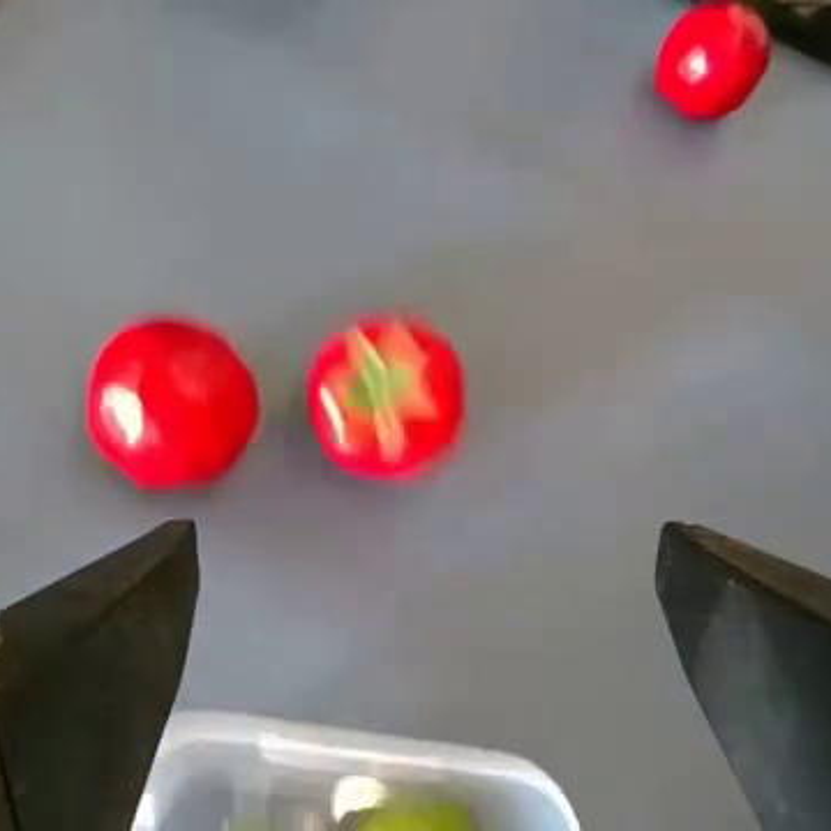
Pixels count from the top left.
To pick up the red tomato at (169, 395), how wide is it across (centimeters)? 6.8
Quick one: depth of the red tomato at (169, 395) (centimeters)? 28.5
